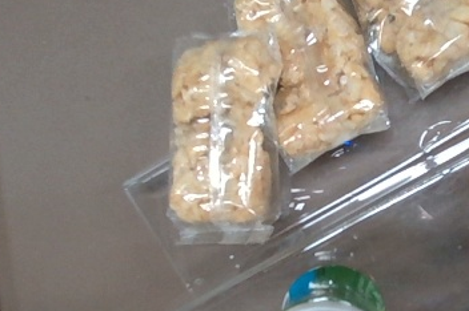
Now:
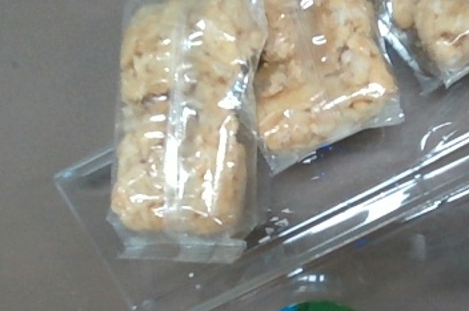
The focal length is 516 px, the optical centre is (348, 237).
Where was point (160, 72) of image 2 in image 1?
[202, 100]
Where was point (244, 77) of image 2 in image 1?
[266, 101]
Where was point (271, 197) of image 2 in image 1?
[292, 191]
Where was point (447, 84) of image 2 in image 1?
[422, 96]
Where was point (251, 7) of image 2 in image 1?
[269, 46]
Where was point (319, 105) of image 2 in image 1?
[324, 119]
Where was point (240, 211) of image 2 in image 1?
[268, 203]
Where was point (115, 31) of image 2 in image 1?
[163, 67]
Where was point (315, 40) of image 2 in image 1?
[318, 69]
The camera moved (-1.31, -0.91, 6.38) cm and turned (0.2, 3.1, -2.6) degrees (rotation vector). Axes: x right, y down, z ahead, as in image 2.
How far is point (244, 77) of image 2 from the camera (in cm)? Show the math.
Match in image 1: (266, 101)
Lens distortion: small
With the camera's turn undone = (266, 101) rotated by (-0.2, -3.1, 2.6) degrees = (244, 97)
Disparity in y = 97 - 77 = 20 px
Pixels from centre = 97 - 237 = -140 px
Depth = (focal length · move down - pixels from centre · move ahead) / disparity = (516 · (-0.91) - (-140) · 6.38) / 20 = (-469.56 - (-893.2)) / 20 = 423.64 / 20 = 21.2 cm
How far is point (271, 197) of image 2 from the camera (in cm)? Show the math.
Match in image 1: (292, 191)
Lens distortion: small
With the camera's turn undone = (292, 191) rotated by (-0.2, -3.1, 2.6) degrees = (266, 189)
Disparity in y = 189 - 197 = -8 px, too small to triangulate
Depth by eye ≈ 27.1 cm
